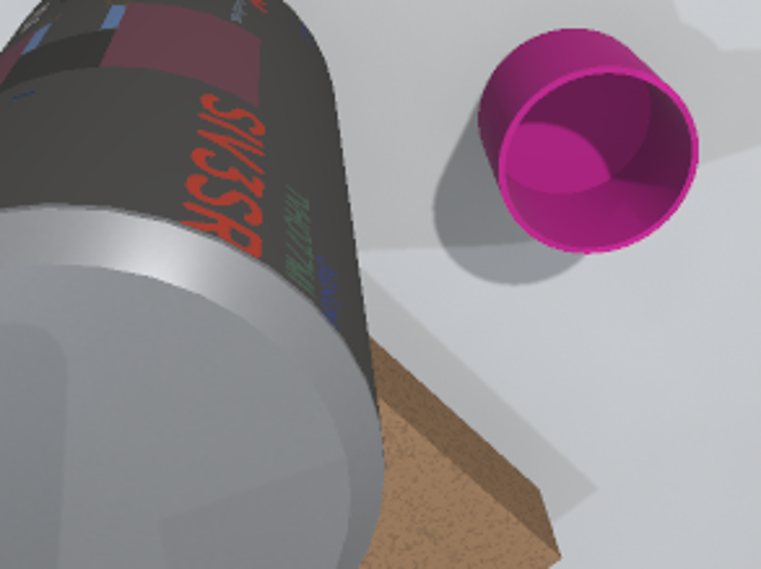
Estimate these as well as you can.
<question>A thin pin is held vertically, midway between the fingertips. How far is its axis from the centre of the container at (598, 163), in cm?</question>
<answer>About 4 cm</answer>
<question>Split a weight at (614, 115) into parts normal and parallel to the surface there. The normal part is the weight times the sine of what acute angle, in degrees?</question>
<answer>About 90 deg</answer>
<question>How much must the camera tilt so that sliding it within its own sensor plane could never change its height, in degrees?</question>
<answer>About 29 deg</answer>
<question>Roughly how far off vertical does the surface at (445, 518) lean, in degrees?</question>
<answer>About 90 deg</answer>
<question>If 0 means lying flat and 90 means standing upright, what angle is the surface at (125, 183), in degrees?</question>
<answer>About 90 deg</answer>
